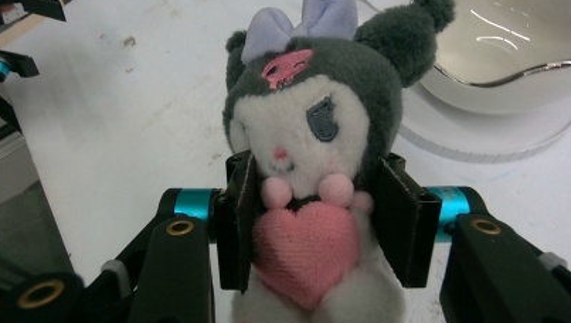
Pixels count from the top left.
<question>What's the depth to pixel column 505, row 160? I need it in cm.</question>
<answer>That's 24.6 cm.</answer>
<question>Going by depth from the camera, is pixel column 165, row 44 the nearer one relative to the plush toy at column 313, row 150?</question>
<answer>No.</answer>
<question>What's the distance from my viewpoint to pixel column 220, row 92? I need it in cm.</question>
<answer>Roughly 33.4 cm.</answer>
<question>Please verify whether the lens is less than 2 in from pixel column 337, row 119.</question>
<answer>No.</answer>
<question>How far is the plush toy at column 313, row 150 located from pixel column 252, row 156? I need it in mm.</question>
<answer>Looks like 19 mm.</answer>
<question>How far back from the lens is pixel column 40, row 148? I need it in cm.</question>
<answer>I'd estimate 34.9 cm.</answer>
